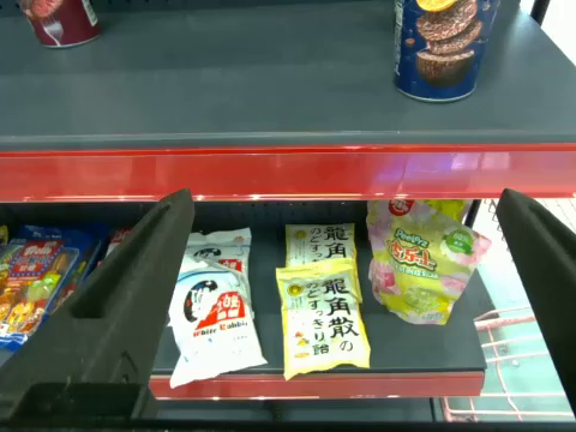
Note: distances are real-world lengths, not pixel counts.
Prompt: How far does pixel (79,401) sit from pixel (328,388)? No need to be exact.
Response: ~54 cm

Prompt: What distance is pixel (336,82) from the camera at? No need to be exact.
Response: ~33 cm

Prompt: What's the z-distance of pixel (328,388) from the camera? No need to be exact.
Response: ~55 cm

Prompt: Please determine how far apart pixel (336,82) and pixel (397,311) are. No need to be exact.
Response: ~39 cm

